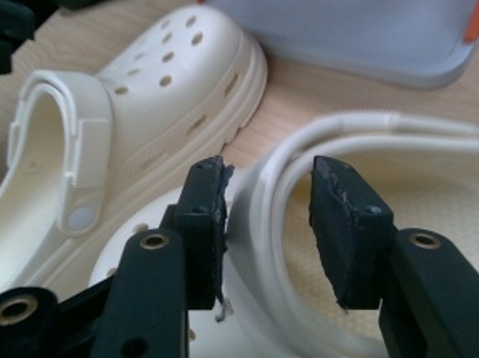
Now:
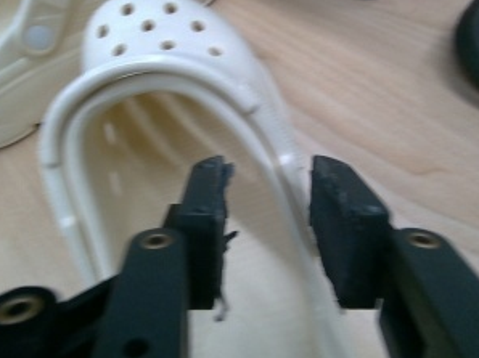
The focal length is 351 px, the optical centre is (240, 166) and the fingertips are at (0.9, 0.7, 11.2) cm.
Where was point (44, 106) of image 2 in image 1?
[89, 276]
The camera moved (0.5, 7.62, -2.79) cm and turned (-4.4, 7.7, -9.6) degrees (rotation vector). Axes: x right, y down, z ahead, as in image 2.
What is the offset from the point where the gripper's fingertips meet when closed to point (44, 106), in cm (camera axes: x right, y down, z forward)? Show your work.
In image 1: (89, 276)
Lens distortion: small
With the camera's turn undone = (89, 276) rotated by (4.4, -7.7, 9.6) degrees = (18, 222)
Shift in y = 222 - 106 = 116 px
Pixels from centre = 222 - 166 = 56 px
Depth = (focal length * move down - pixels from centre * move ahead) / shift = (351 * 7.62 - 56 * (-2.79)) / 116 = (2674.62 - (-156.24)) / 116 = 2830.86 / 116 = 24.4 cm
Right of the camera ≈ -13.8 cm
Down from the camera ≈ -4.2 cm
From the fingertips = (right, down, depth) - fingertips = (-13.8, -4.2, 24.4) - (0.9, 0.7, 11.2) = (-14.7, -4.9, 13.2) cm
Would closing now pinch that exact spot? no
